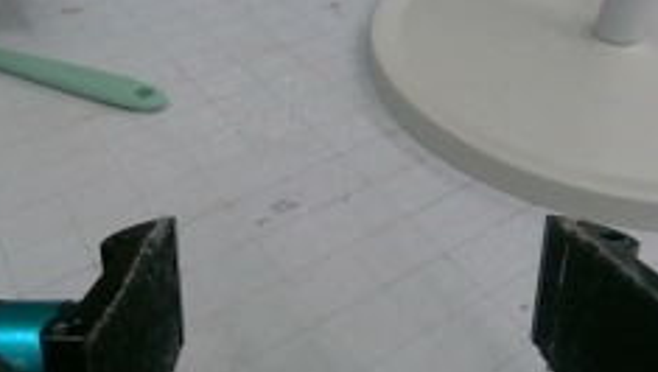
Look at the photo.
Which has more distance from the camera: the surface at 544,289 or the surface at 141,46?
surface at 141,46
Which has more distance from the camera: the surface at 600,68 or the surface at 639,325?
surface at 600,68
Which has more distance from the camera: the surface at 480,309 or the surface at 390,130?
surface at 390,130
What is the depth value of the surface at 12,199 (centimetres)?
21.1
